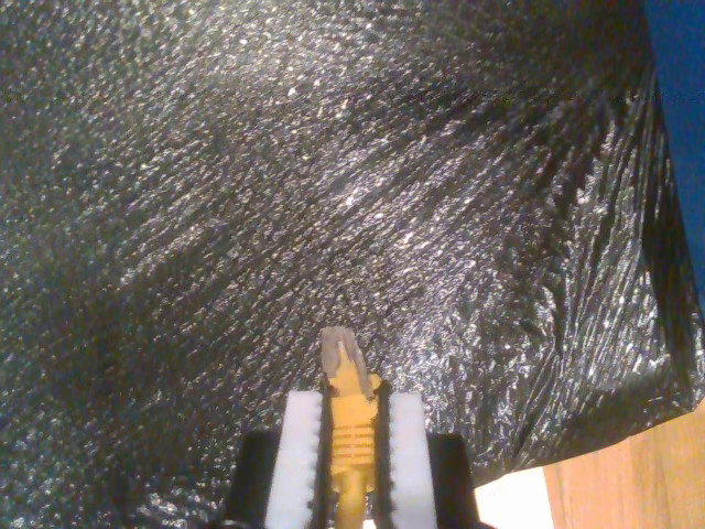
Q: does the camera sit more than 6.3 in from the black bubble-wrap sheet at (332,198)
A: yes
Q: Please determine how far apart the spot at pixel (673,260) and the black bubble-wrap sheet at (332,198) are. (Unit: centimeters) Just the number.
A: 18.7
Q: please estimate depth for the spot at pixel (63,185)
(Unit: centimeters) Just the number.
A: 33.6
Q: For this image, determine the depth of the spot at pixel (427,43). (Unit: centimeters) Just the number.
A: 34.7
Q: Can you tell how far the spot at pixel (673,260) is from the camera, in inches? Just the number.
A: 14.4
